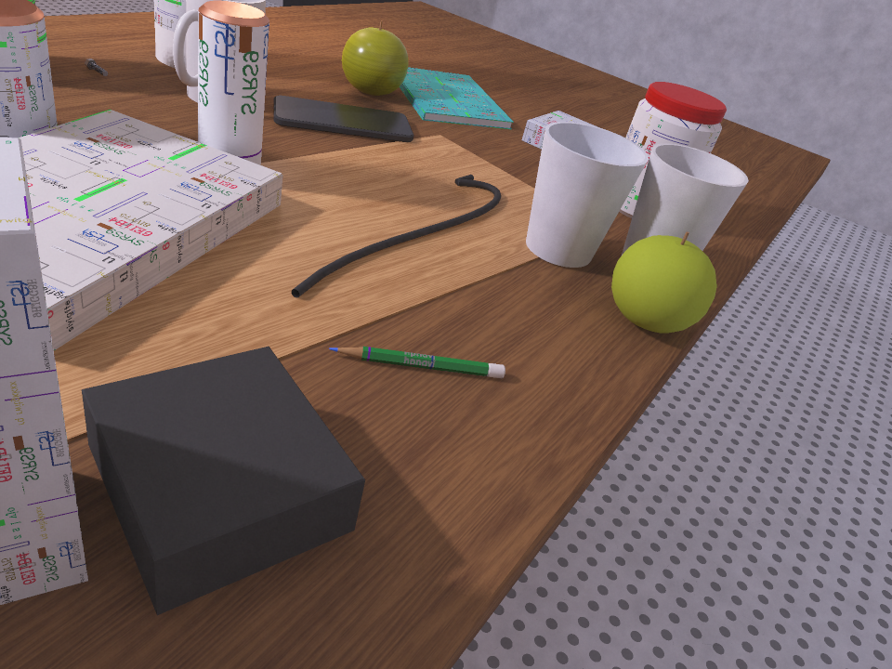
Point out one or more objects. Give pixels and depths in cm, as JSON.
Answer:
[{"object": "can", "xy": [231, 77], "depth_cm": 53.4}]

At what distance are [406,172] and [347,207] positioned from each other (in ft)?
0.371

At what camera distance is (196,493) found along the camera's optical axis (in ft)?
0.929

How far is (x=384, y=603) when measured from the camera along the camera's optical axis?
11.98 inches

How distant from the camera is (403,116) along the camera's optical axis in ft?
2.592

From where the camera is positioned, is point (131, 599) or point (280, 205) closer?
point (131, 599)

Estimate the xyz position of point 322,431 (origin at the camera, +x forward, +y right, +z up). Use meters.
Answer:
(0.327, -0.059, -0.047)

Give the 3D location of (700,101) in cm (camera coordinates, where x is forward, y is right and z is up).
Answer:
(66.5, 24.8, 22.7)

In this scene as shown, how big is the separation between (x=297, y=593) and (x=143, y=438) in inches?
3.80

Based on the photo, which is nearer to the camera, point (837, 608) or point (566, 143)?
point (566, 143)

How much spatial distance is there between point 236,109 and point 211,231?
0.409ft

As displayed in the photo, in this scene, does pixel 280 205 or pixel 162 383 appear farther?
pixel 280 205

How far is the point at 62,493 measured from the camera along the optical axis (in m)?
0.248

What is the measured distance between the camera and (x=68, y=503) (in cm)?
25.2

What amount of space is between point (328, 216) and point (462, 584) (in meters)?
0.353

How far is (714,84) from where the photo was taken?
9.362 ft

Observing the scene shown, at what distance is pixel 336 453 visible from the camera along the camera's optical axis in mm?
317

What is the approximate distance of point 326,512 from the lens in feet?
1.005
